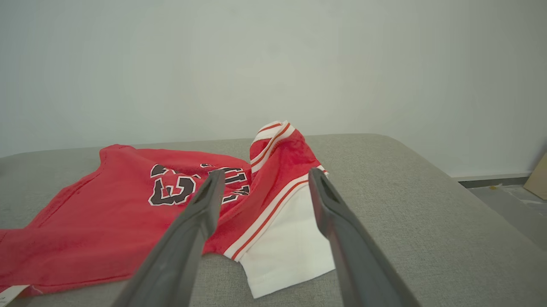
Comparing the garment near (107, 213) and the spot at pixel (243, 268), the smaller distance from the camera belongs to the spot at pixel (243, 268).
Comparing the spot at pixel (98, 98) and the spot at pixel (211, 265), the smaller distance from the camera belongs to the spot at pixel (211, 265).
Comparing the spot at pixel (417, 253) and the spot at pixel (90, 47), the smaller distance from the camera belongs to the spot at pixel (417, 253).
Comparing the spot at pixel (191, 101) and the spot at pixel (179, 273), the smaller distance from the camera belongs to the spot at pixel (179, 273).
The real-world distance between the spot at pixel (98, 98) and the garment near (107, 213) is approximately 52.9 cm.
The Euclidean distance from the spot at pixel (179, 273) to the spot at pixel (211, 265) measures 17.7 cm.
As the crow flies, the spot at pixel (417, 253) to the spot at pixel (243, 268) is 18.9 cm.
